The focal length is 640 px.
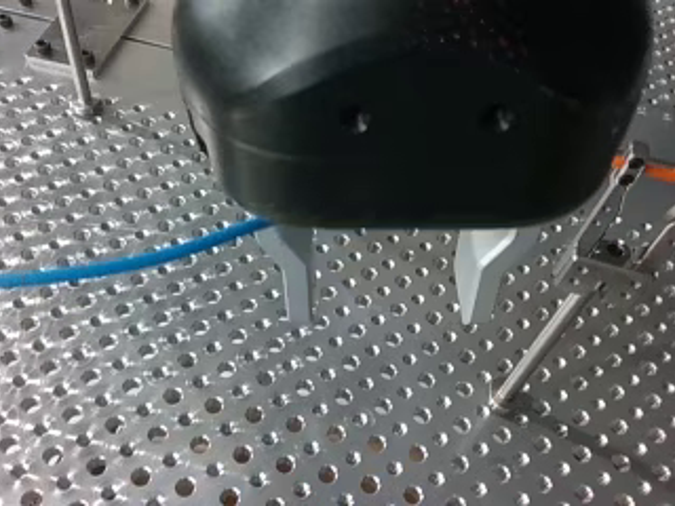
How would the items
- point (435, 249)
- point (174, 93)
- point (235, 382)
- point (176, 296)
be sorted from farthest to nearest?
1. point (174, 93)
2. point (435, 249)
3. point (176, 296)
4. point (235, 382)

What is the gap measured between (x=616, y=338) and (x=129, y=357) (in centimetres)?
26.3

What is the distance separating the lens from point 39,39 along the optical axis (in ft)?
1.471

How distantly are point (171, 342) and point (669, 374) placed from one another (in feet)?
0.876

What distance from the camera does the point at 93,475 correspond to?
28.2cm

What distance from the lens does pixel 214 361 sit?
319 millimetres

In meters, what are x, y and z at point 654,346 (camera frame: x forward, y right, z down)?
(0.359, 0.178, 0.053)

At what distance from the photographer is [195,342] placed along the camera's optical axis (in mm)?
325

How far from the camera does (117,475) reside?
0.280 m

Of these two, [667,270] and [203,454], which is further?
[667,270]

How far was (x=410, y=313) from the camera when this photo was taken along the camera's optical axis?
352 millimetres

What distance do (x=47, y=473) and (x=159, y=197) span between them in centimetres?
16.7

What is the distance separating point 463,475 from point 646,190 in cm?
25.4

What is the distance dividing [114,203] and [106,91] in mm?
100

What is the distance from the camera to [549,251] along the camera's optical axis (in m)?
0.394

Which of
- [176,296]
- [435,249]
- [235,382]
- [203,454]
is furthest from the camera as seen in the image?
[435,249]

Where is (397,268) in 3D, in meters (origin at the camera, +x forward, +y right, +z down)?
(0.371, 0.035, 0.009)

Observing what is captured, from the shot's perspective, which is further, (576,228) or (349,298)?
(576,228)

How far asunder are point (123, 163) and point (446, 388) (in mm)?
236

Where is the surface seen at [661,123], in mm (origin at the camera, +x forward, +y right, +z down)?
(490, 245, -98)

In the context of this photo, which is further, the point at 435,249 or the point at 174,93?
the point at 174,93

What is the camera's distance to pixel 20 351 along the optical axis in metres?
0.310

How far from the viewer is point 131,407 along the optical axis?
299 mm
